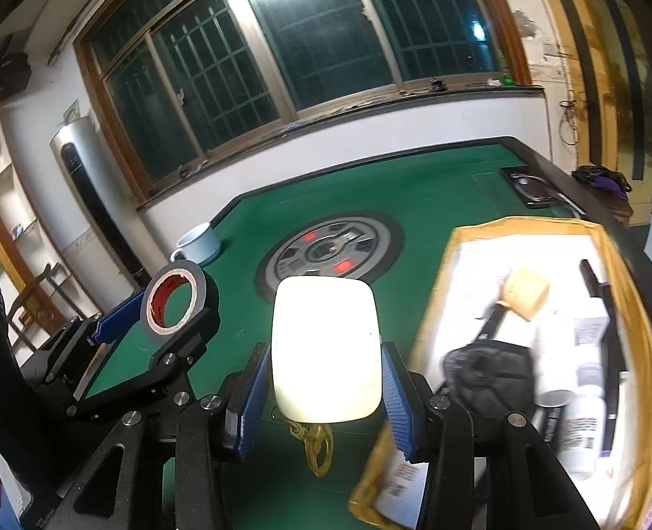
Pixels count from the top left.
- Tell me the distance from the viewpoint to the surface at (x=145, y=199). [cm] Format: JSON
- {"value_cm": 170.1}
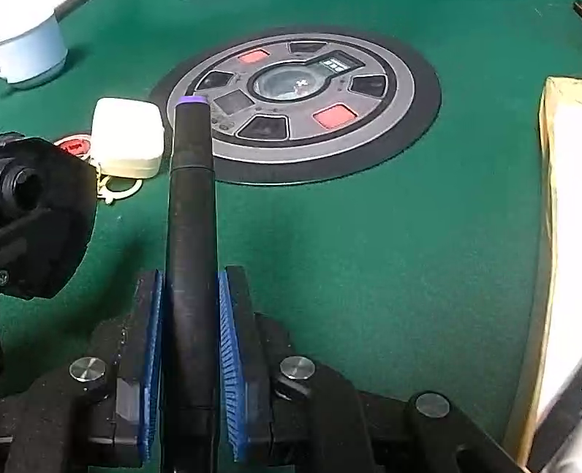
- Tell me the distance from the viewpoint to the surface at (x=142, y=440). [cm] Format: JSON
- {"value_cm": 6.8}
